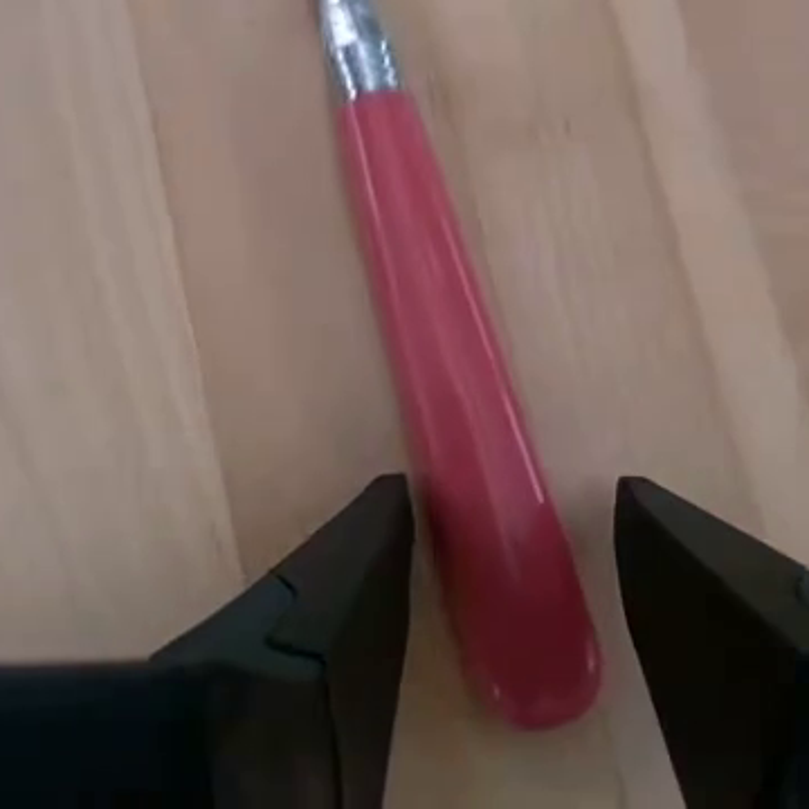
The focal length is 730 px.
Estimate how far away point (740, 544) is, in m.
0.08
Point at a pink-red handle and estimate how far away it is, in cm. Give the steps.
Pixel: (504, 549)
Opposite edges: (368, 96), (550, 724)
Apparent size = √((550 - 368)² + (724 - 96)²) = 654 px
Actual size ≈ 9.7 cm
Depth = focal length × actual size / apparent size = 730 × 9.7 / 654 = 10.8 cm
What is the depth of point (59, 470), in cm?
10.5
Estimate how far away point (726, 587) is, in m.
0.07
